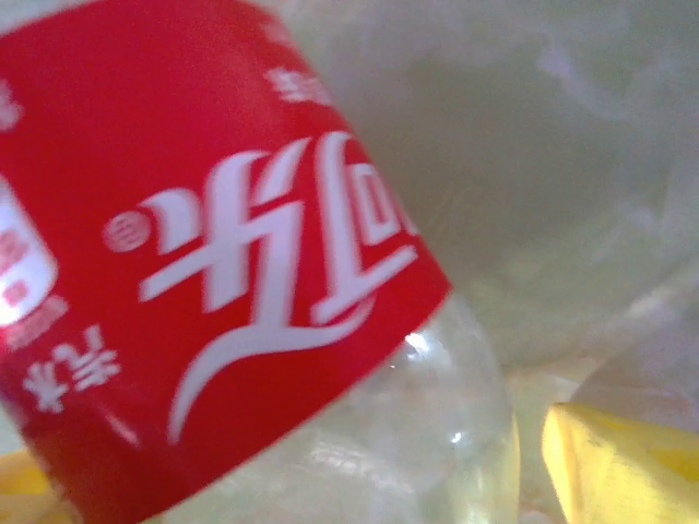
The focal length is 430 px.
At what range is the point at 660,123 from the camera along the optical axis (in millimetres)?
84

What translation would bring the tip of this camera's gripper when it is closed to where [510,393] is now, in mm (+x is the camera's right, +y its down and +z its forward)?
(33, -7, 1)

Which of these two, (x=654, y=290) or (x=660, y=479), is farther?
(x=654, y=290)

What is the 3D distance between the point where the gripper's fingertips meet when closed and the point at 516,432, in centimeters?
3.5

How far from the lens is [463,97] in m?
0.09

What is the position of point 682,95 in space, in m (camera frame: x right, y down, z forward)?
(0.065, -0.033, 0.083)

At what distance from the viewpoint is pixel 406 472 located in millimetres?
94

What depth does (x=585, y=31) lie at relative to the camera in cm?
8.4

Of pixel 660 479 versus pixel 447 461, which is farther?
pixel 447 461

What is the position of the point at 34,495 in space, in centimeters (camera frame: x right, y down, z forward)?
(-4.7, 3.5, 6.3)

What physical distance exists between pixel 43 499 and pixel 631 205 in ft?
0.38

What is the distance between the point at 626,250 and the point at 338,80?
0.233 feet

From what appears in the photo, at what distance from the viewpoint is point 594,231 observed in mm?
88

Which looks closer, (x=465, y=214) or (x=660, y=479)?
(x=660, y=479)

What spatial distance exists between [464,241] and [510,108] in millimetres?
29

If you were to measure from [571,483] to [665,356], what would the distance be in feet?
0.11

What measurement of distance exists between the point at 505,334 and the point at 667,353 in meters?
0.03

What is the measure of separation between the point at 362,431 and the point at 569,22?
9.6 centimetres

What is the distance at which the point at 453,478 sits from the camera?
93mm

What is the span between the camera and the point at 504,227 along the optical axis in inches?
3.58

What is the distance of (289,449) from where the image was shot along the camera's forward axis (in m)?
0.10

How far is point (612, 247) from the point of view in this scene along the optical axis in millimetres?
88

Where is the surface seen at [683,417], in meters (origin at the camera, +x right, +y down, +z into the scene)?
(0.070, 0.033, 0.089)
